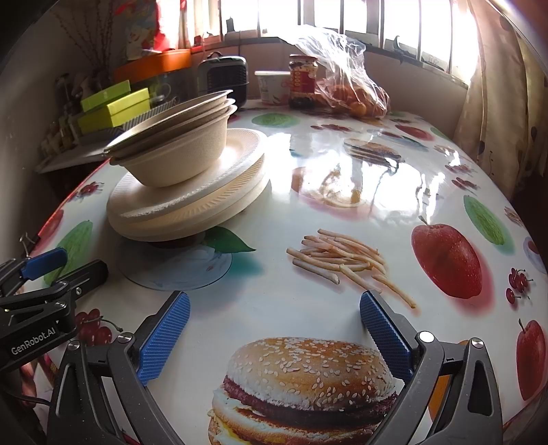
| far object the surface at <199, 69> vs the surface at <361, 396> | the surface at <199, 69> |
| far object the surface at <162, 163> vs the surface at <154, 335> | the surface at <162, 163> |
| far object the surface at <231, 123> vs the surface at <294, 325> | the surface at <231, 123> |
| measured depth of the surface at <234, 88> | 15 inches |
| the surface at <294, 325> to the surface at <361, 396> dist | 2 inches |
